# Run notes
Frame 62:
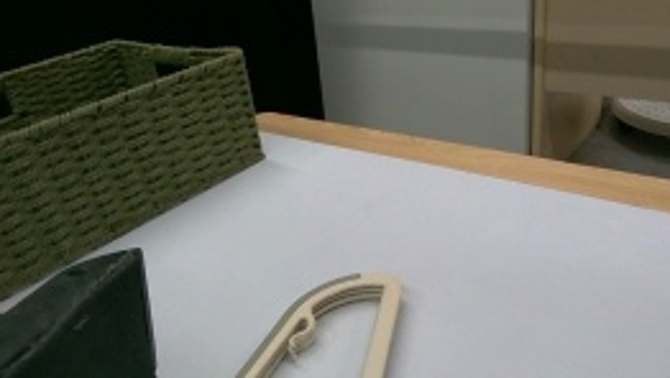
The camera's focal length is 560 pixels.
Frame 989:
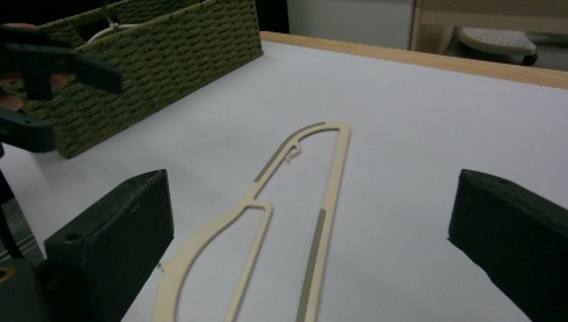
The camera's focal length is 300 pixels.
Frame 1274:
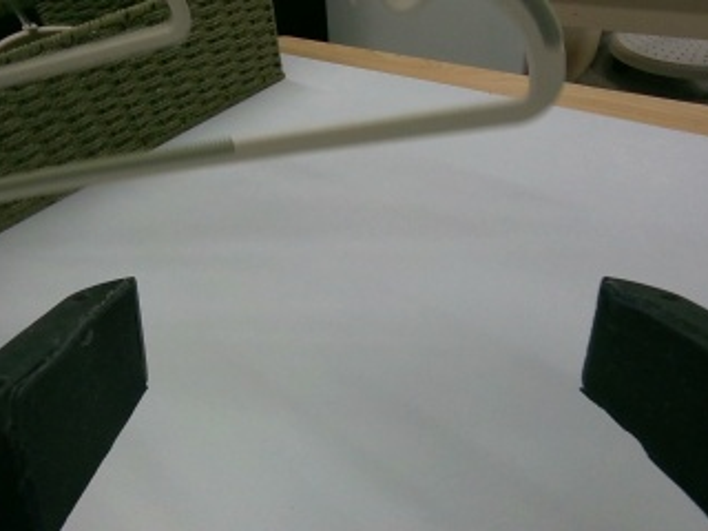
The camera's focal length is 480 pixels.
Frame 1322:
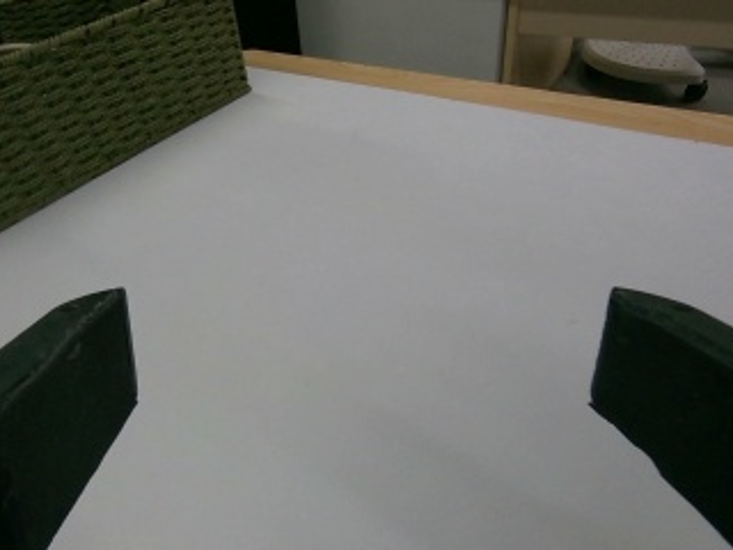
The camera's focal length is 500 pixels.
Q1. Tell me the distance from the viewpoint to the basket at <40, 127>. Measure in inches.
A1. 15.3

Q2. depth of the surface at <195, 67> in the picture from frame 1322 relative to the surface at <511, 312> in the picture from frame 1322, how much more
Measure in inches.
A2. 8.1

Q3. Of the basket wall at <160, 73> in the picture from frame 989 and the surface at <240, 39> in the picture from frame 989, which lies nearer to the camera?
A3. basket wall at <160, 73> in the picture from frame 989

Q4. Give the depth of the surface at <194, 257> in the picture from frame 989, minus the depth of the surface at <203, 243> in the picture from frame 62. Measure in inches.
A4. -9.6

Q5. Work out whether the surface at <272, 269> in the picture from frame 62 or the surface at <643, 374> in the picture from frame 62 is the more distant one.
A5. surface at <272, 269> in the picture from frame 62

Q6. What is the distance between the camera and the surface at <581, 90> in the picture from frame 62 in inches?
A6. 57.9

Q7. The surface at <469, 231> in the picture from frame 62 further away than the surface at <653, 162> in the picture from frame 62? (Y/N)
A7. N

